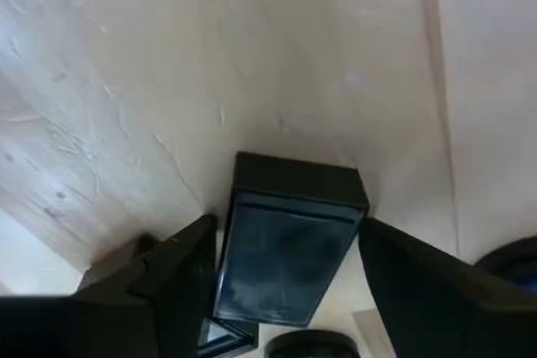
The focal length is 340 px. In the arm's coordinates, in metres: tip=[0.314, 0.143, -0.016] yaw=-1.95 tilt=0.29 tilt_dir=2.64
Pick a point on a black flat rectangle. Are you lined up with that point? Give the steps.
Black flat rectangle: pixel (286, 248)
Going straight down, the gripper lands at: (289, 231)
Error right in the image ≈ -0.003 m
Error up in the image ≈ 0.010 m (as if seen from straight overhead; perspective puts the point's pixel below the landing spot)
Image right, in the arm's axes = (cos(yaw), sin(yaw)) = (cos(-1.95), sin(-1.95)) = (-0.370, -0.929)
Image up, in the arm's axes = (-sin(yaw), cos(yaw)) = (0.929, -0.370)
Move = error right · image right + error up · image up = -0.003 · (-0.370, -0.929) + 0.010 · (0.929, -0.370) = (0.010, -0.001) m
Goal = tip + move = (0.314, 0.143) + (0.010, -0.001) = (0.324, 0.142) m
Distance to move = √(0.010² + (-0.001)²) = 0.010 m
Lined up (within 0.02 m)? 0.010 < 0.02, so yes
